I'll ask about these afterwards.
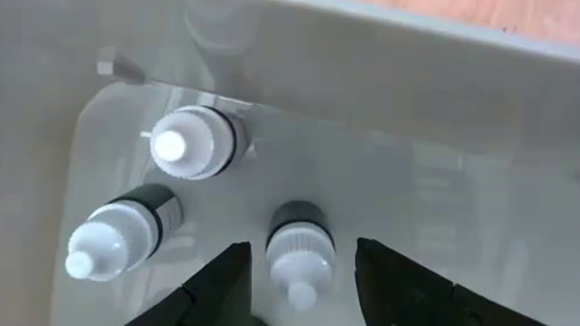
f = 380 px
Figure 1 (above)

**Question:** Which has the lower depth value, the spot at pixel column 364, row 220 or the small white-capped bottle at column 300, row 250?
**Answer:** the small white-capped bottle at column 300, row 250

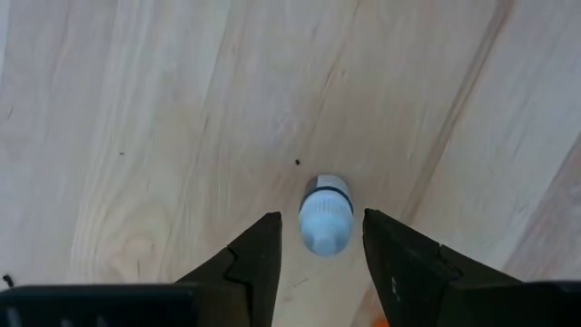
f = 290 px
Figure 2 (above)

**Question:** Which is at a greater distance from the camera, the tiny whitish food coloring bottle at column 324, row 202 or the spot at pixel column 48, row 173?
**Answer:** the spot at pixel column 48, row 173

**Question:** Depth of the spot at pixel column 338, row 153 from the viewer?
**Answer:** approximately 11.8 cm

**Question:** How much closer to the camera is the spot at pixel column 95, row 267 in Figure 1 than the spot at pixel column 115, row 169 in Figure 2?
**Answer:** 5.3 cm

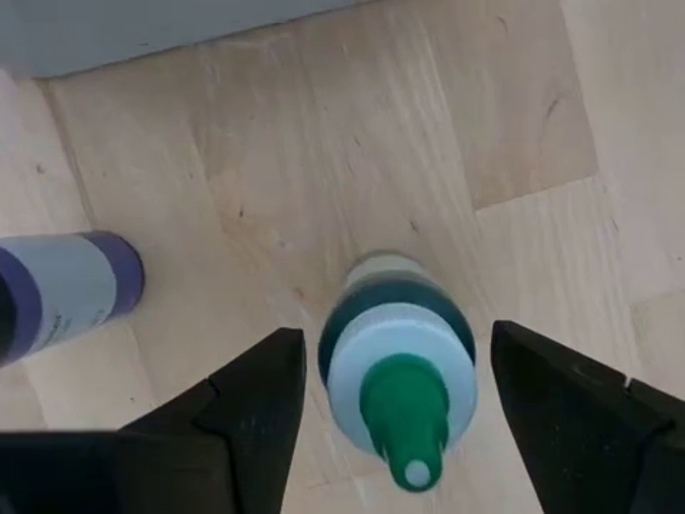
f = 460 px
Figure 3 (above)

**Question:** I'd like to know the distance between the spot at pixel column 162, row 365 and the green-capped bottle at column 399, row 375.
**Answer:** approximately 14.0 cm

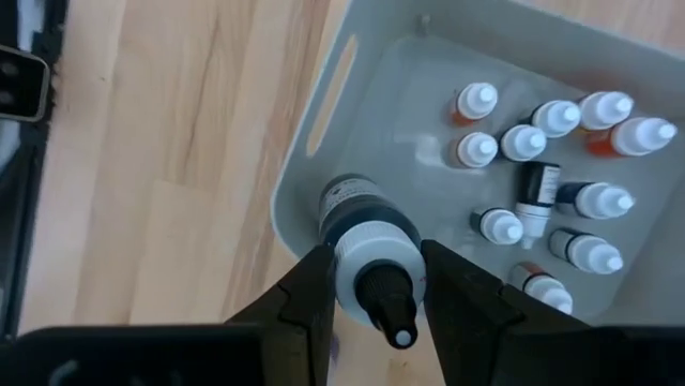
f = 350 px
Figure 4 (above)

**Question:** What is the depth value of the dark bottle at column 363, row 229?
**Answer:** approximately 10.2 cm

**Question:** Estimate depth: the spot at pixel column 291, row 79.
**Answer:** approximately 22.1 cm

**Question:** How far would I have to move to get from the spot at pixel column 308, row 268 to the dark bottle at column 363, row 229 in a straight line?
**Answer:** approximately 2.6 cm

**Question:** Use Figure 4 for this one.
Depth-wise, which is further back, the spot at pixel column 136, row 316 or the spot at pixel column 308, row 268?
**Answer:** the spot at pixel column 136, row 316

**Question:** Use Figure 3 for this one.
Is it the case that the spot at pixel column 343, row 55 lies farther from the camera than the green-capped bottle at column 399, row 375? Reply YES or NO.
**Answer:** YES

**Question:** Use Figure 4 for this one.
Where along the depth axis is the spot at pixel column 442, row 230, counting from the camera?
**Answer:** approximately 21.4 cm

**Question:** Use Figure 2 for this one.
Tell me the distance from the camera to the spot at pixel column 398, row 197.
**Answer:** approximately 11.8 cm

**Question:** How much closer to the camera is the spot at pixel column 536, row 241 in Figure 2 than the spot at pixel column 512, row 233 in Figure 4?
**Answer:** 7.0 cm

